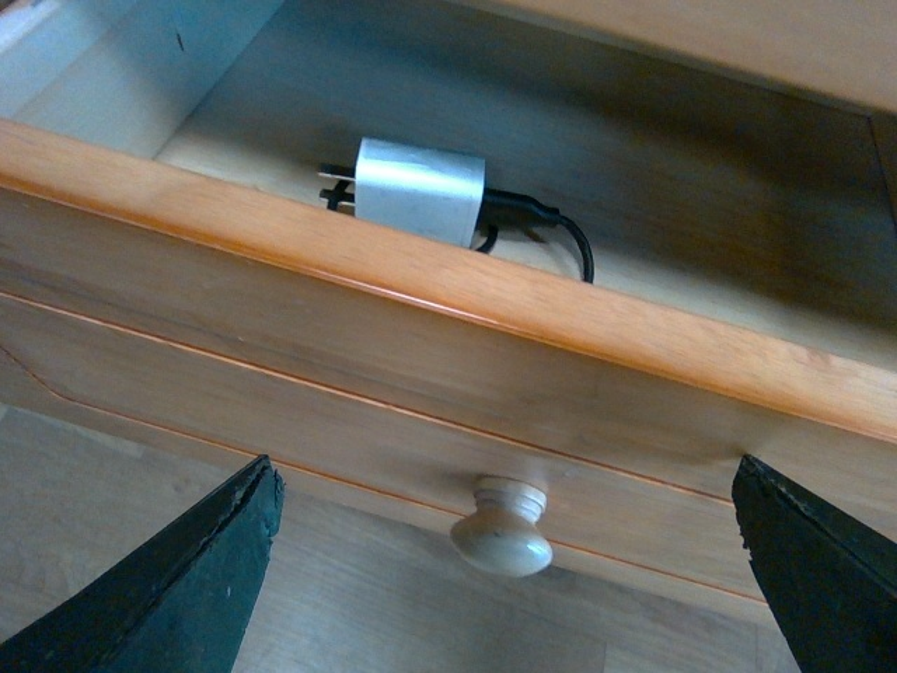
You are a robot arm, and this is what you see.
the drawer at (185,297) distance from fingertips	6.2 cm
